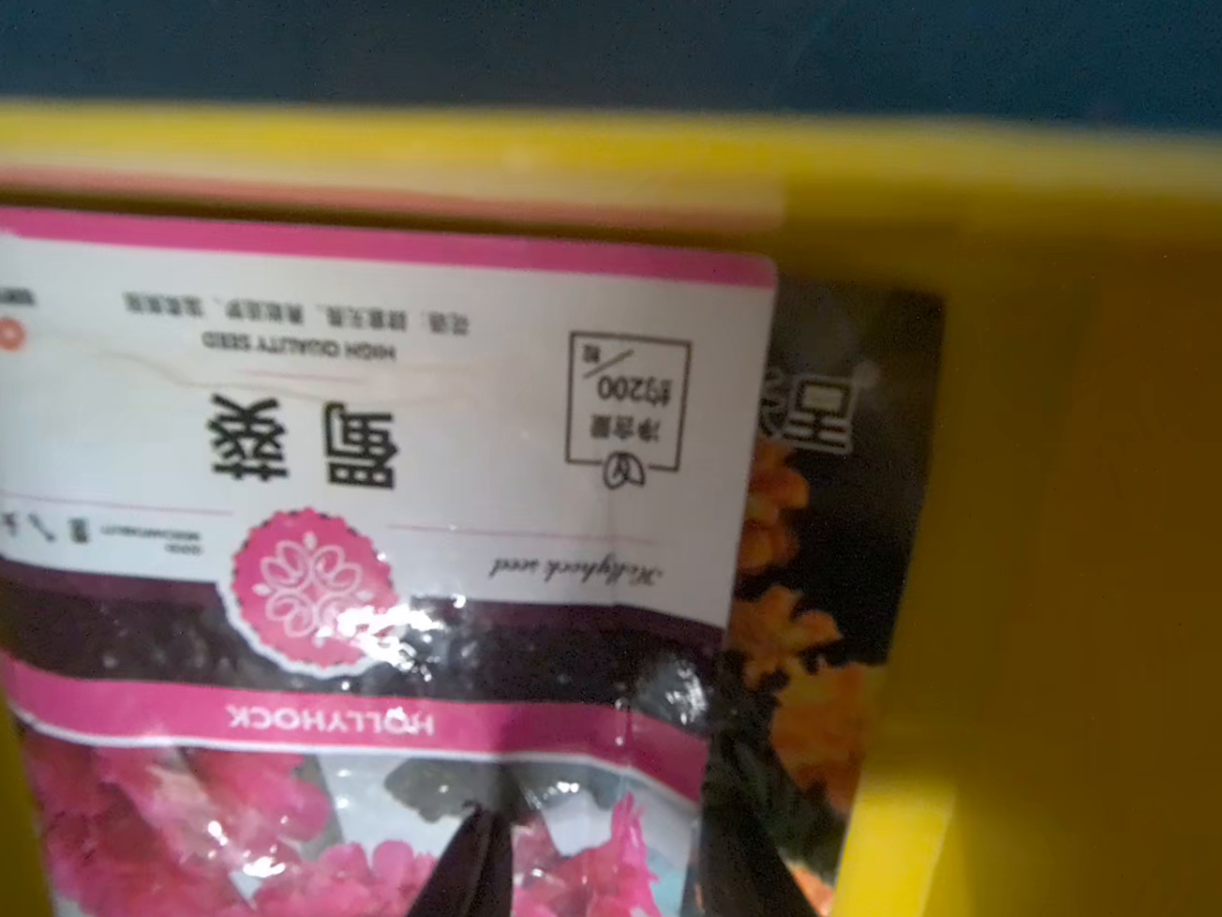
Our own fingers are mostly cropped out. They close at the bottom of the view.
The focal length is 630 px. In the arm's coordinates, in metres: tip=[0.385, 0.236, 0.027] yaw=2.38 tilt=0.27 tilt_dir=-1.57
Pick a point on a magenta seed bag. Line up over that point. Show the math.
Magenta seed bag: at (339, 484)
Spot straight below the gripper: (623, 867)
Gap right in the image ≈ -0.035 m
Gap up in the image ≈ 0.055 m
Image right, in the arm's axes = (cos(yaw), sin(yaw)) = (cos(2.38), sin(2.38)) = (-0.724, 0.690)
Image up, in the arm's axes = (-sin(yaw), cos(yaw)) = (-0.690, -0.724)
Move = gap right × image right + gap up × image up = -0.035 × (-0.724, 0.690) + 0.055 × (-0.690, -0.724) = (-0.013, -0.064) m
New position = tip + move = (0.385, 0.236) + (-0.013, -0.064) = (0.372, 0.172) m
Length of the move = √((-0.013)² + (-0.064)²) = 0.065 m
Lined up to begin with (within 0.02 m)? 0.065 ≥ 0.02, so no
